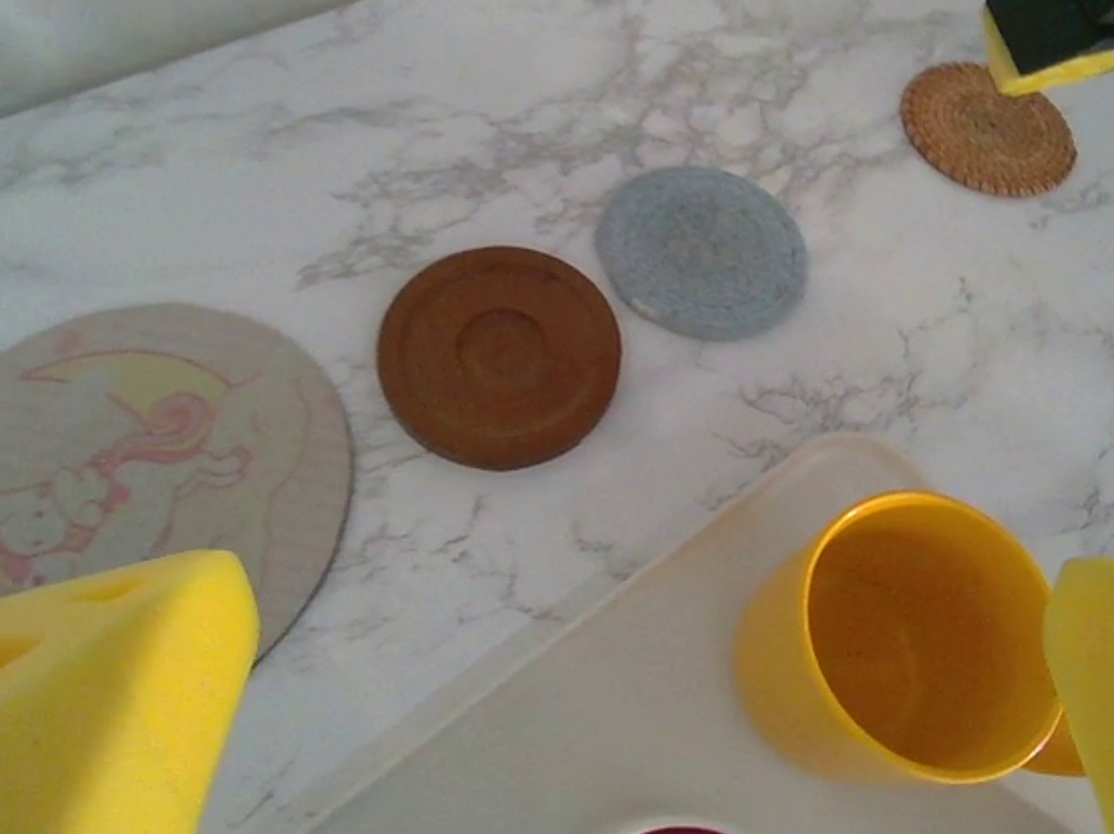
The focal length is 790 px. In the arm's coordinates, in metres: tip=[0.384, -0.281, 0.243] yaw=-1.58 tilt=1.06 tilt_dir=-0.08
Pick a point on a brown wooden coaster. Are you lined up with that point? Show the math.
Brown wooden coaster: pixel (497, 360)
Where the gripper would land if lowered vertically: (569, 747)
Offset right in the image ≈ -0.042 m
Offset up in the image ≈ 0.155 m
Image right, in the arm's axes = (cos(yaw), sin(yaw)) = (cos(-1.58), sin(-1.58)) = (-0.009, -1.000)
Image up, in the arm's axes = (-sin(yaw), cos(yaw)) = (1.000, -0.009)
Move = offset right × image right + offset up × image up = -0.042 × (-0.009, -1.000) + 0.155 × (1.000, -0.009) = (0.155, 0.041) m
New position = tip + move = (0.384, -0.281) + (0.155, 0.041) = (0.539, -0.240) m
Distance to move = √(0.155² + 0.041²) = 0.160 m
Lined up (within 0.02 m)? 0.160 ≥ 0.02, so no
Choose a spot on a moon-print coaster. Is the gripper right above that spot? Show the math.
Moon-print coaster: pixel (167, 427)
Where the gripper would land if lowered vertically: (569, 747)
Offset right in the image ≈ -0.174 m
Offset up in the image ≈ 0.113 m
Image right, in the arm's axes = (cos(yaw), sin(yaw)) = (cos(-1.58), sin(-1.58)) = (-0.009, -1.000)
Image up, in the arm's axes = (-sin(yaw), cos(yaw)) = (1.000, -0.009)
Move = offset right × image right + offset up × image up = -0.174 × (-0.009, -1.000) + 0.113 × (1.000, -0.009) = (0.115, 0.173) m
New position = tip + move = (0.384, -0.281) + (0.115, 0.173) = (0.499, -0.108) m
Distance to move = √(0.115² + 0.173²) = 0.208 m
Lined up (within 0.02 m)? 0.208 ≥ 0.02, so no
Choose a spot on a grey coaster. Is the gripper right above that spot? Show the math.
Grey coaster: pixel (698, 250)
Where the gripper would land if lowered vertically: (569, 747)
Offset right in the image ≈ 0.051 m
Offset up in the image ≈ 0.227 m
Image right, in the arm's axes = (cos(yaw), sin(yaw)) = (cos(-1.58), sin(-1.58)) = (-0.009, -1.000)
Image up, in the arm's axes = (-sin(yaw), cos(yaw)) = (1.000, -0.009)
Move = offset right × image right + offset up × image up = 0.051 × (-0.009, -1.000) + 0.227 × (1.000, -0.009) = (0.227, -0.053) m
New position = tip + move = (0.384, -0.281) + (0.227, -0.053) = (0.611, -0.334) m
Distance to move = √(0.227² + (-0.053)²) = 0.233 m
Lined up (within 0.02 m)? 0.233 ≥ 0.02, so no
